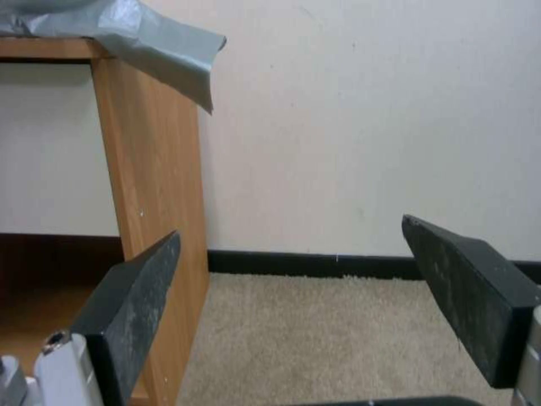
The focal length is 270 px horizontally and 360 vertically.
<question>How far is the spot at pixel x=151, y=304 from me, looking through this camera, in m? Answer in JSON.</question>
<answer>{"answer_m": 0.102}</answer>
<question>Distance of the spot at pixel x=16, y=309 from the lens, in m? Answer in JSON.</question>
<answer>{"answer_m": 0.524}</answer>
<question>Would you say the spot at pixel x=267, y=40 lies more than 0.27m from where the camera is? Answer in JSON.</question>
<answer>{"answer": true}</answer>
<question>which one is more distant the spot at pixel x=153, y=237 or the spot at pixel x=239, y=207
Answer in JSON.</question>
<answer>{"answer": "spot at pixel x=239, y=207"}</answer>
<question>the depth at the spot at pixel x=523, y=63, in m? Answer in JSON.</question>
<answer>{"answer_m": 0.614}</answer>
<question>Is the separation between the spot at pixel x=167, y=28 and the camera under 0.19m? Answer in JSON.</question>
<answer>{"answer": false}</answer>
